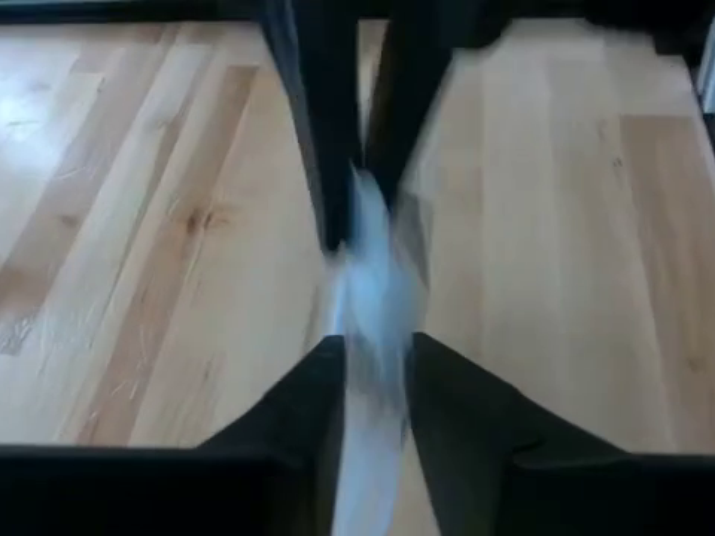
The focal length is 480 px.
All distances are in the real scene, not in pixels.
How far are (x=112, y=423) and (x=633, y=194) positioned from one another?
0.333 meters

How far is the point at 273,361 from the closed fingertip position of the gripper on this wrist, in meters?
0.163

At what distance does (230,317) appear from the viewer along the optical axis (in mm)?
278

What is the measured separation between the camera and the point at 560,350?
25.8 cm

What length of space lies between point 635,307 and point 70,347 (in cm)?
32.0

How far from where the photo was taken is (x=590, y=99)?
0.353 meters

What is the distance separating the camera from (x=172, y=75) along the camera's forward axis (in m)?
0.400

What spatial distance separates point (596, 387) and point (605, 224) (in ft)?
0.340

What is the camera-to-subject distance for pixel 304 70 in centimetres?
9.0

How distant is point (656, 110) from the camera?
0.343m

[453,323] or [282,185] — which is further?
[282,185]

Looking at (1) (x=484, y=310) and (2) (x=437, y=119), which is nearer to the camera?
(1) (x=484, y=310)

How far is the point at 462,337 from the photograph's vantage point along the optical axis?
264 millimetres

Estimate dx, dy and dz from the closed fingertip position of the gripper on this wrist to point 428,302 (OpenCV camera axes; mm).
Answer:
(37, 0, 166)

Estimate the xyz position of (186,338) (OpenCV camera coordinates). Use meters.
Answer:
(-0.099, 0.041, 0.272)

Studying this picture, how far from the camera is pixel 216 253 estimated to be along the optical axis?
0.990 ft

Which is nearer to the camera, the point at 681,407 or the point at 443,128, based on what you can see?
the point at 681,407

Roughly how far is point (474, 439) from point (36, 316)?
0.307 meters

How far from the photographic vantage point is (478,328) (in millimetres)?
267

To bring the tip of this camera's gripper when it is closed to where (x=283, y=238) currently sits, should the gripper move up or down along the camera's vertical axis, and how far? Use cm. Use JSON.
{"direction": "up", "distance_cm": 3.8}

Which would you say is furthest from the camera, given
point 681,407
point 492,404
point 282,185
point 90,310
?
point 282,185

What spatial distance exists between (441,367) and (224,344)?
8.10 inches

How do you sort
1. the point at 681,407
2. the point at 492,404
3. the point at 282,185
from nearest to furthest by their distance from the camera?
the point at 492,404 → the point at 681,407 → the point at 282,185

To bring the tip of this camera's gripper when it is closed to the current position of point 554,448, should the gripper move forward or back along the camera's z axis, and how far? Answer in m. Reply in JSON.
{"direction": "back", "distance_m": 0.050}

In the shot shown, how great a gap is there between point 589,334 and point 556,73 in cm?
21.2

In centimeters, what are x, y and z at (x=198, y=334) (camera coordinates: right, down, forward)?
(-9.2, 3.8, 27.4)

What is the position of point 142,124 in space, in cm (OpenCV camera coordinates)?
(-17.0, -11.4, 37.0)
